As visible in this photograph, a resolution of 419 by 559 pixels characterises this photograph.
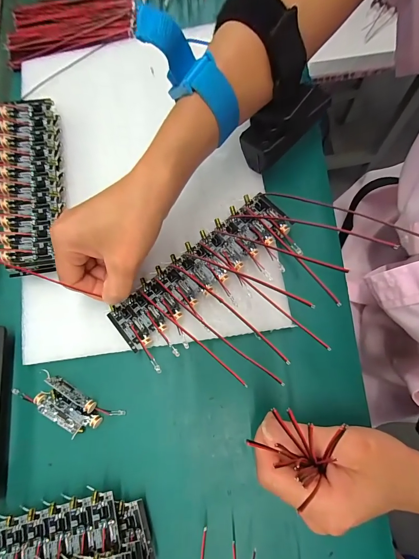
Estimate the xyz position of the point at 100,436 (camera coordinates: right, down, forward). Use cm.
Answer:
(-8.5, 12.4, 20.7)

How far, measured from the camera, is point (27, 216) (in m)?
0.250

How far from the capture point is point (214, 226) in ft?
0.847

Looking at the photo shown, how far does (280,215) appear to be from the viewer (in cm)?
25.8

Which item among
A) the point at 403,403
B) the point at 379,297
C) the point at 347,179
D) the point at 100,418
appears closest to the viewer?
the point at 100,418

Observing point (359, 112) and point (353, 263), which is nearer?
point (353, 263)

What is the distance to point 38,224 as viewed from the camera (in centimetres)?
24.8

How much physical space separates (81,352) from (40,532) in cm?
12.6

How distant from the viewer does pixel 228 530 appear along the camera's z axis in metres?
0.182

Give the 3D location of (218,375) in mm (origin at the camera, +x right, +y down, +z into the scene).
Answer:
(7, 80, 225)

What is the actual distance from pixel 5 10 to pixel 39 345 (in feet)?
1.292

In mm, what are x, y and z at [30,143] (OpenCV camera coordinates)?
(-160, -116, 277)

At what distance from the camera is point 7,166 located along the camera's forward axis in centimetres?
26.5

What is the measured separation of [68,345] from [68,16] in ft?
1.206

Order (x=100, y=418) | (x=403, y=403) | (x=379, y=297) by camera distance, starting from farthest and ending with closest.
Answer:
(x=403, y=403) → (x=379, y=297) → (x=100, y=418)

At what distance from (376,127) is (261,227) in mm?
1212

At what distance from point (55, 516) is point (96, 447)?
0.161 feet

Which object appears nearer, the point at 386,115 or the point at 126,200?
the point at 126,200

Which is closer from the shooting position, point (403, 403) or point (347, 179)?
point (403, 403)

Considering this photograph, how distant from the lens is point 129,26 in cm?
35.1

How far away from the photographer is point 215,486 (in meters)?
0.193

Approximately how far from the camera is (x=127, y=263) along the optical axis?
19.5 centimetres
